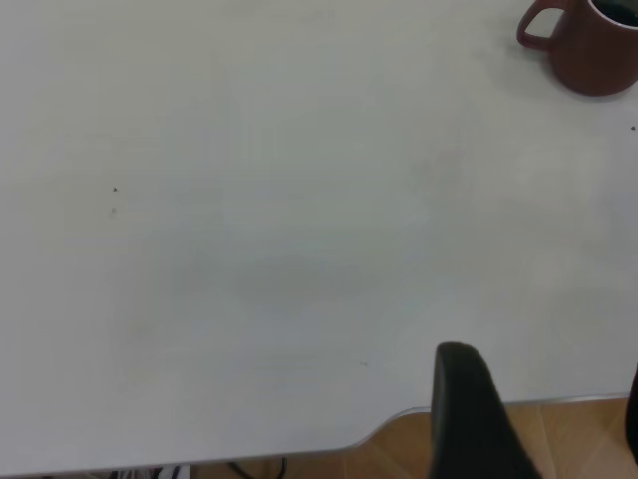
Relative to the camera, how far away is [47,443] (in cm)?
45.0

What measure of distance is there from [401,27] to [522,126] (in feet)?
0.527

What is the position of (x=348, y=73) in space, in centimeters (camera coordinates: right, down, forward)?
(2.2, -16.9, 59.5)

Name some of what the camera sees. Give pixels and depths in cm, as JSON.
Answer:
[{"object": "red cup", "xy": [588, 45], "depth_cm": 54.2}]

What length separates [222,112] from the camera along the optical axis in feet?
1.884

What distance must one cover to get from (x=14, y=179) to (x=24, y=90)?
9.8 cm

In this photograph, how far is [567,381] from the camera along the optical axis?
472 millimetres

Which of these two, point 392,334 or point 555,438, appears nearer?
point 392,334

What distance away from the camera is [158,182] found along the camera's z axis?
1.779 ft

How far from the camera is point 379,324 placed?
0.489 metres

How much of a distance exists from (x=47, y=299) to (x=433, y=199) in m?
0.332

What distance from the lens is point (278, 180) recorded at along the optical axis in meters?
0.545

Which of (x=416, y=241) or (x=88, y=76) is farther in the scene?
(x=88, y=76)

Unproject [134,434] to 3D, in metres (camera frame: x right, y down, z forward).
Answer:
(-0.141, 0.138, 0.453)

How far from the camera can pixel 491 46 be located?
0.611 m

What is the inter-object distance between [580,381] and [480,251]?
4.97 inches

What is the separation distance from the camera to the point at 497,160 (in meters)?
0.556

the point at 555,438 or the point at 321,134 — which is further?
the point at 555,438
